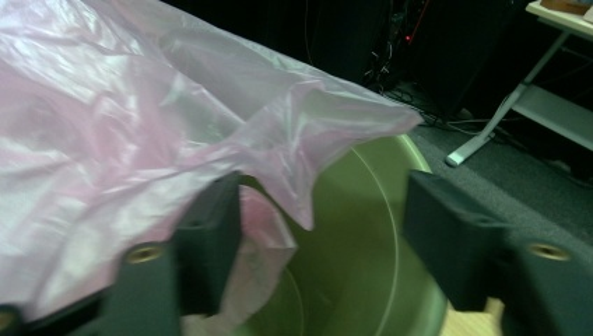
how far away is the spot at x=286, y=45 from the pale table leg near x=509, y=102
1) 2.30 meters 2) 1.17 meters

2)

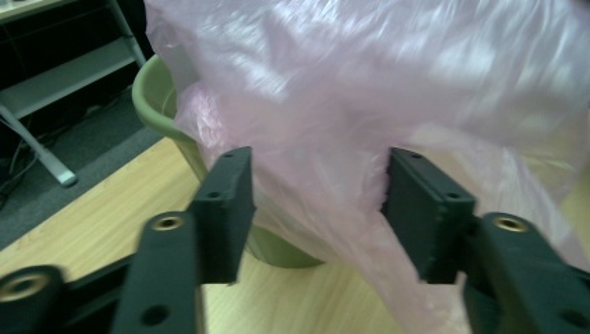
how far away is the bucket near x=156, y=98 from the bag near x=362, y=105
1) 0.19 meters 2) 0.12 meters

1)

